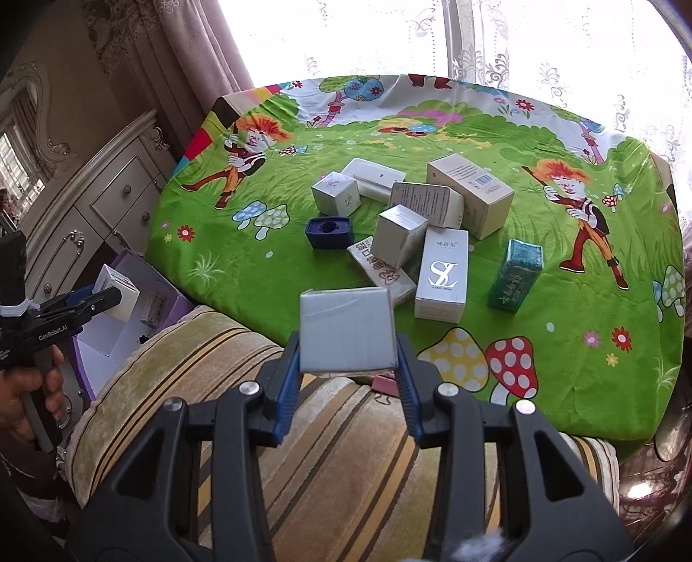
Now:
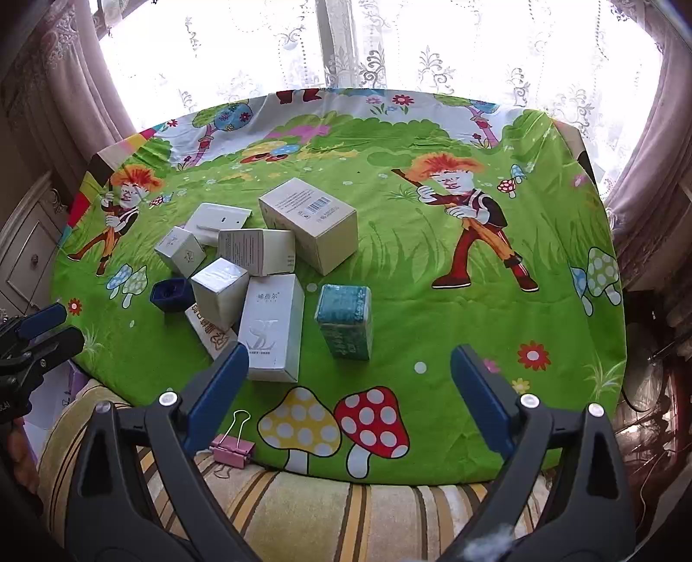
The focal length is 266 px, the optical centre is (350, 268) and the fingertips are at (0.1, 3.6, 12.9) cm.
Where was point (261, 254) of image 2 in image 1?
[444, 207]
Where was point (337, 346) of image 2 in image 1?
[505, 293]
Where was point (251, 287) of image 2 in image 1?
[429, 234]
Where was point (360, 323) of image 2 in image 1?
[539, 270]
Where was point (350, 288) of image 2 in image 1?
[529, 245]
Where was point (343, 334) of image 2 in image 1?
[521, 279]
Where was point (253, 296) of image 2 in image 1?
[432, 242]
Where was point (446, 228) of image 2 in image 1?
[567, 224]
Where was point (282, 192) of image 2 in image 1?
[449, 162]
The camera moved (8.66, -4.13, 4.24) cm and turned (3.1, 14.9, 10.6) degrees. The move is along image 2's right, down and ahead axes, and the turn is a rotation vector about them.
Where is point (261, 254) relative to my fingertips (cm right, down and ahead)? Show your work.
Same point in image 1: (444, 207)
Lens distortion: too large to triangulate
Estimated depth ~ 20.6 cm
Right of the camera ~ -7.2 cm
Down from the camera ~ -1.1 cm
Offset = (right, down, depth) - fingertips = (-7.2, -1.1, 20.6) - (0.1, 3.6, 12.9) = (-7.3, -4.7, 7.7) cm
Is that point where the fingertips would close? no
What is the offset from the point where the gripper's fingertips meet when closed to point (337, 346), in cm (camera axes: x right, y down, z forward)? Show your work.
Same point in image 1: (505, 293)
Lens distortion: too large to triangulate
Estimated depth ~ 17.7 cm
Right of the camera ~ -0.9 cm
Down from the camera ~ 5.4 cm
Offset = (right, down, depth) - fingertips = (-0.9, 5.4, 17.7) - (0.1, 3.6, 12.9) = (-1.0, 1.8, 4.8) cm
Is that point where the fingertips would close? no
